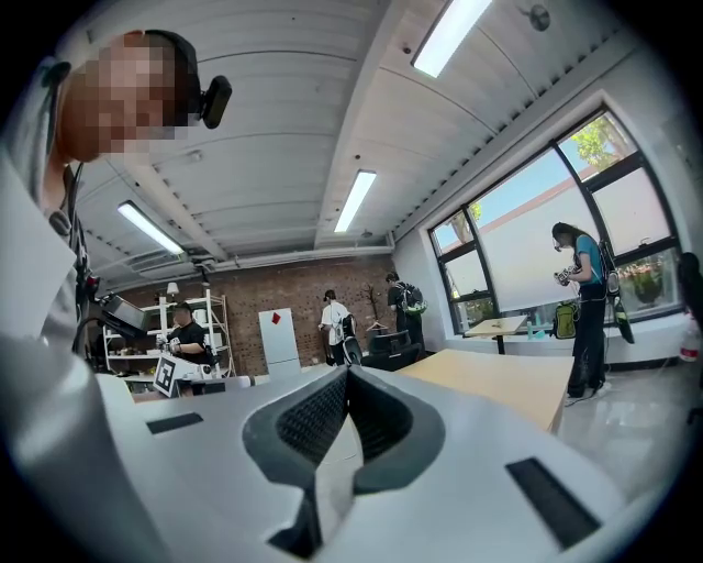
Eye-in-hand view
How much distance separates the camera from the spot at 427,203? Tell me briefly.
Approximately 2.60 m.
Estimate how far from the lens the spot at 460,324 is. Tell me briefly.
Roughly 2.83 m.
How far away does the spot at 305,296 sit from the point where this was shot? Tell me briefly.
Roughly 3.30 m.
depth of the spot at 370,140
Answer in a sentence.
The spot at 370,140 sits about 1.37 m away.
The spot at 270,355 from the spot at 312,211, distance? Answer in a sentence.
The distance is about 2.33 m.
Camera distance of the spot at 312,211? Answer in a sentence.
That's 2.40 m.
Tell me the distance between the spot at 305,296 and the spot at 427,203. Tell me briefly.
About 2.88 m, straight-line.
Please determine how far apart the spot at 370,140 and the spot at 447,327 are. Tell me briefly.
Somewhere around 3.12 m.
